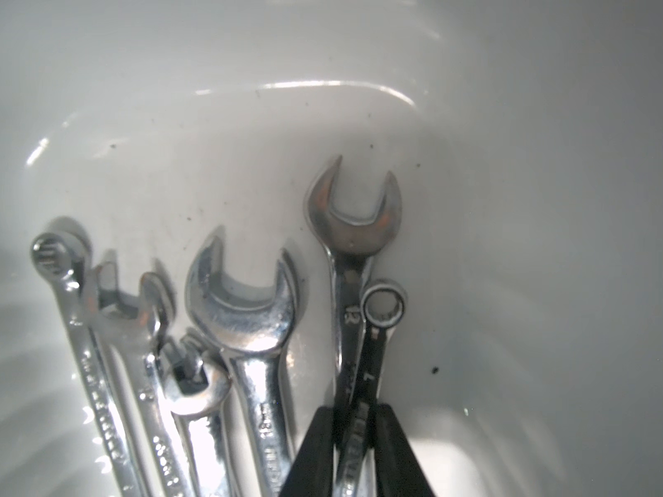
Query: If I want the jaws centered on the small wrench near (195, 384) vertically in the wrist view, how far up or down do I go? No need to be exact.
Result: Up by 1 cm
Query: Relative to the gripper, where exactly is the steel wrench near (381, 323): left/right, above/below, ahead/behind? No need to be exact.
Result: Right by 1 cm, up by 3 cm, forward by 1 cm
Query: Work out how far left or right the small wrench near (195, 384) is from the claw. No need to be exact.
Result: Left by 5 cm
Query: How far from the camera would you say the small wrench near (195, 384) is? No need to be exact.
Result: About 9 cm
